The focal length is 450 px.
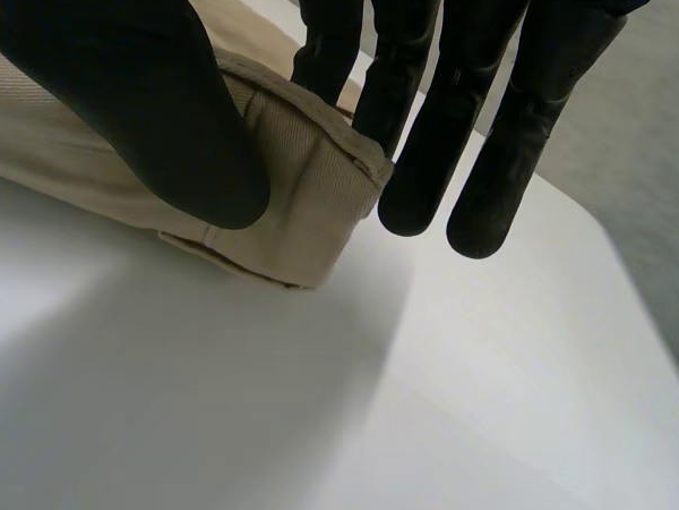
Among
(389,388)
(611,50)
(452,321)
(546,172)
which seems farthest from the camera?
(546,172)

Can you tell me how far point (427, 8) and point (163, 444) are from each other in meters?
0.141

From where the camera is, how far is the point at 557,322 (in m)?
0.318

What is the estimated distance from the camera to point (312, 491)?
0.135 m

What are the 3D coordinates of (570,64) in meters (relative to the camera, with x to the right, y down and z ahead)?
(0.054, -0.044, 0.101)

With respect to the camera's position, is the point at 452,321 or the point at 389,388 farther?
the point at 452,321

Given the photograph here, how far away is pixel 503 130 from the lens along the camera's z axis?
0.114 m

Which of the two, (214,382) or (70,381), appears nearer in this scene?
(70,381)

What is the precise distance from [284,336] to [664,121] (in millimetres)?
640

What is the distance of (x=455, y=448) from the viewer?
0.180 m

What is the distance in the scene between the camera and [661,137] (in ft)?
1.923

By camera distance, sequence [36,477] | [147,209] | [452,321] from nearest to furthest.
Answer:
[36,477]
[147,209]
[452,321]

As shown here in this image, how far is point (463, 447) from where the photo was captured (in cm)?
18.3

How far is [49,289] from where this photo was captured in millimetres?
133

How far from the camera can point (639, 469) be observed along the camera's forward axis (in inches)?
9.89

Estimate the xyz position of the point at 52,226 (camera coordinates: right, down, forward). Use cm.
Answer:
(-9.8, -1.0, 15.0)

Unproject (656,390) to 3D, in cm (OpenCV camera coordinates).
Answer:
(24.5, 10.4, 34.4)

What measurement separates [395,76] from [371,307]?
0.109 meters

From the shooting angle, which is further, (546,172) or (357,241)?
(546,172)

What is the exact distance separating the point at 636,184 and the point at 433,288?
53.3cm

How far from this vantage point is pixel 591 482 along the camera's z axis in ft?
0.710

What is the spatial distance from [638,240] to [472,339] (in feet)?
1.850

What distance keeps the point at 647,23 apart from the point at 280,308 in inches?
24.23
